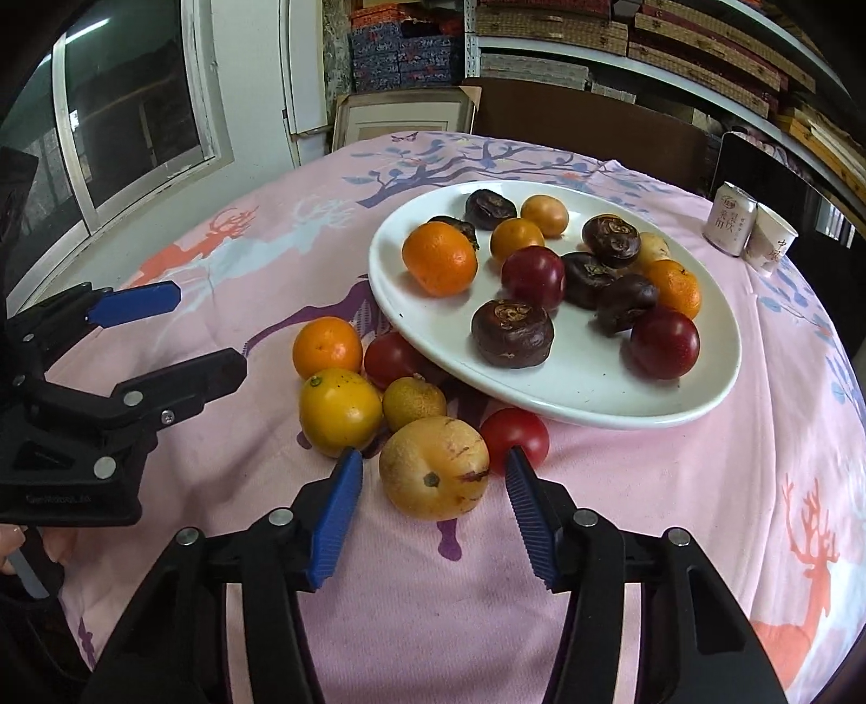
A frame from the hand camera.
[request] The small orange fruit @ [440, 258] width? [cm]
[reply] 3.7
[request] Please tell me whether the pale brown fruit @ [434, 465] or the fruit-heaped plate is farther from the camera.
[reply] fruit-heaped plate
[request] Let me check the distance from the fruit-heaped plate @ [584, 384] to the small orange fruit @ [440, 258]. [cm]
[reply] 10.1
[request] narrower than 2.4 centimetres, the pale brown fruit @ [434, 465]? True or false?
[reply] False.
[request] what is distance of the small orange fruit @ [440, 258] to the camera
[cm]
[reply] 17.3
